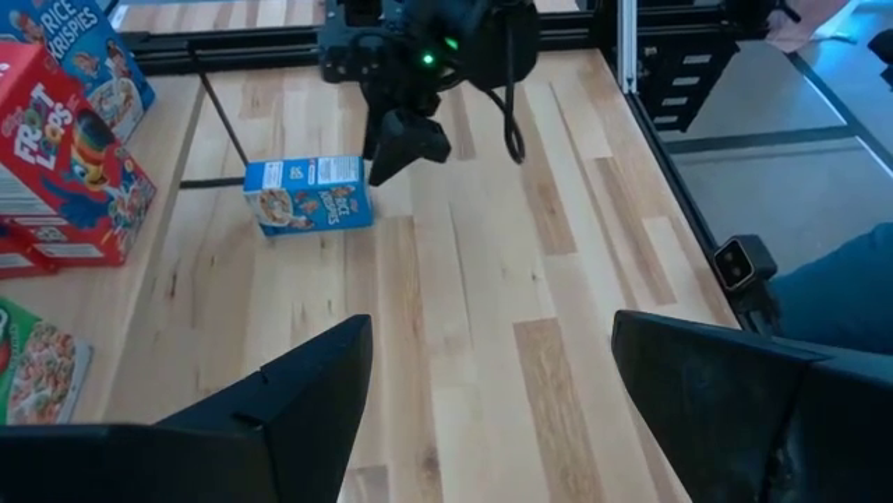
How distant is the red box at <76, 186> from the gripper fingertips? No need to be exact. Reply in plain English.
approx 11 inches
